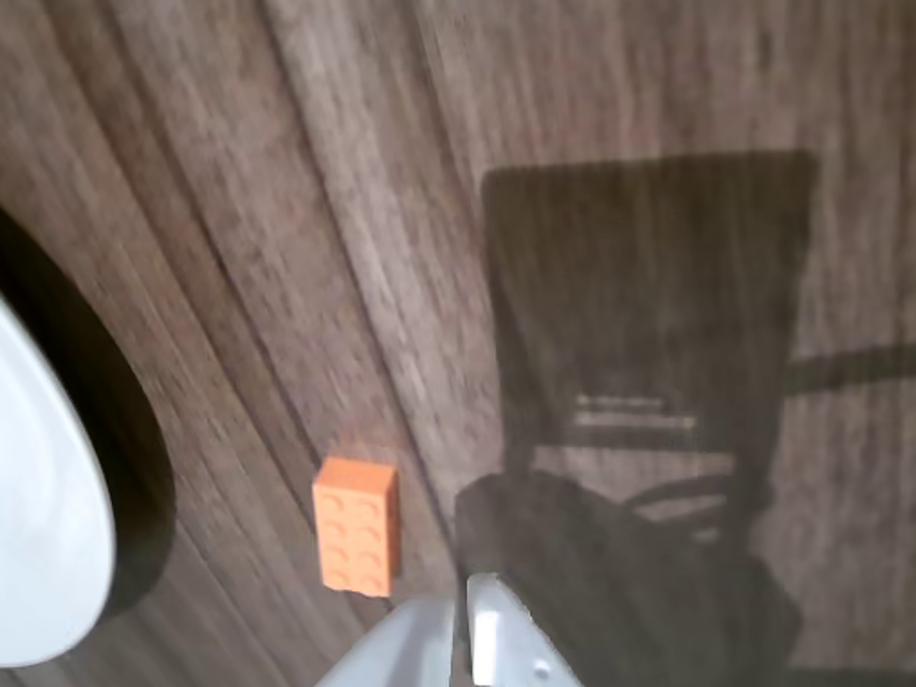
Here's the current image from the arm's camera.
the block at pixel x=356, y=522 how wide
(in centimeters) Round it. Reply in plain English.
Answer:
In reality, the block at pixel x=356, y=522 is 2 cm wide.
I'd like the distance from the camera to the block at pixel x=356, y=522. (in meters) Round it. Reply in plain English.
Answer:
Along the camera's viewing axis, the block at pixel x=356, y=522 is 0.15 m out.
